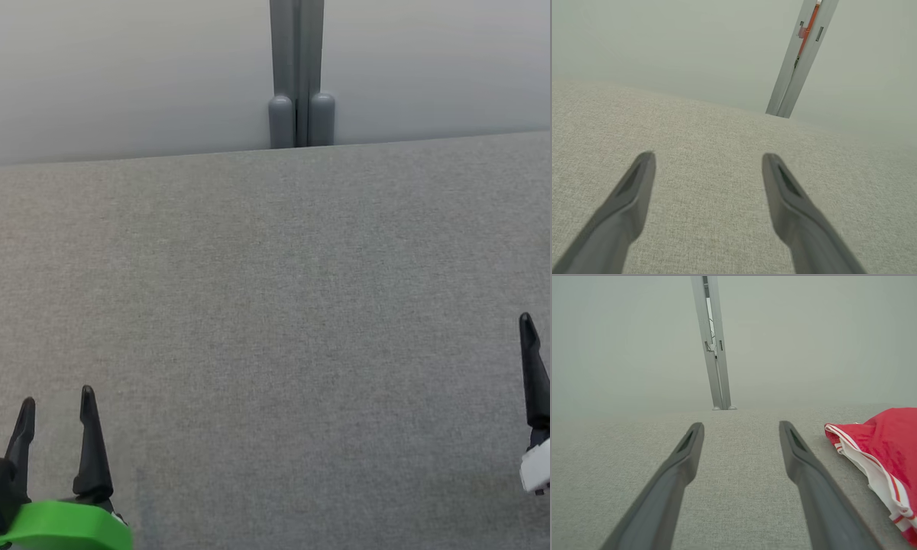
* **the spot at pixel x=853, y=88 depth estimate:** 77.4 centimetres
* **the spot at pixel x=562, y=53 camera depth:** 68.6 centimetres
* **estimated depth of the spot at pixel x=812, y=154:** 37.9 centimetres
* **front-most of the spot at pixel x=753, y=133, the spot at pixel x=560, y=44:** The spot at pixel x=753, y=133
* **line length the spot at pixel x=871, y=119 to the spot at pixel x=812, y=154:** 53.8 centimetres
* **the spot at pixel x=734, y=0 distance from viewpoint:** 64.9 centimetres
